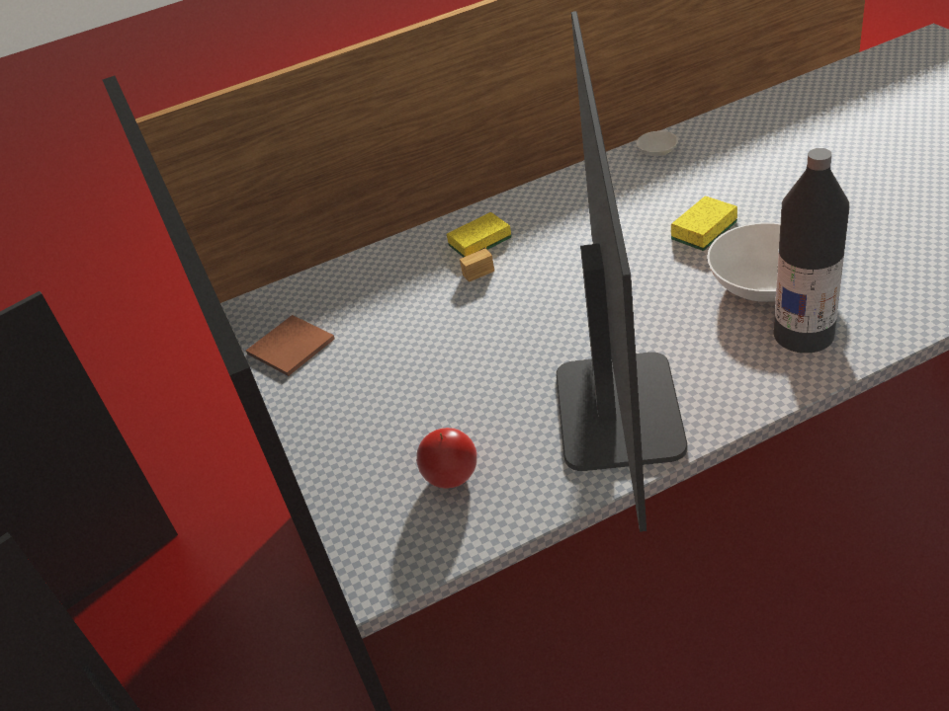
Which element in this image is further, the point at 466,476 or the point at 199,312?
the point at 199,312

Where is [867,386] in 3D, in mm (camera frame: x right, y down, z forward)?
(565, 45, 1410)

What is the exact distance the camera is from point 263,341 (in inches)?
65.34

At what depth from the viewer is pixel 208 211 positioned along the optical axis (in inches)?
75.22

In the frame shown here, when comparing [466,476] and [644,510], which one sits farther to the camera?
[466,476]

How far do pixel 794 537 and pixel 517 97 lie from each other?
1156 mm

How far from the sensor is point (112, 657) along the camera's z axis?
88.86 inches

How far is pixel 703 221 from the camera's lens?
1680 millimetres

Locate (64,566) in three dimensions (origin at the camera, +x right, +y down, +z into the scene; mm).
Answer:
(-968, 499, 2317)

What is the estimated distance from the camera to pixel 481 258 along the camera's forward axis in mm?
1696

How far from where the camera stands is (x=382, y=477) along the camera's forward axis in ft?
4.580

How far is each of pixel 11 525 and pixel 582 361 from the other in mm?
1421

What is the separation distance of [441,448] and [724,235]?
0.628 metres

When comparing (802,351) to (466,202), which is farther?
(466,202)

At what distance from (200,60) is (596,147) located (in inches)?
164.95

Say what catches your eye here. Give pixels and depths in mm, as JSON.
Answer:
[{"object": "sponge", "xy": [478, 235], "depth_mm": 1764}, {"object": "tile", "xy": [290, 345], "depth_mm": 1640}]

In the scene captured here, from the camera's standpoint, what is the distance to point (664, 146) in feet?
6.352

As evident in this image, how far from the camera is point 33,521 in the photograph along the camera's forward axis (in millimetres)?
2208
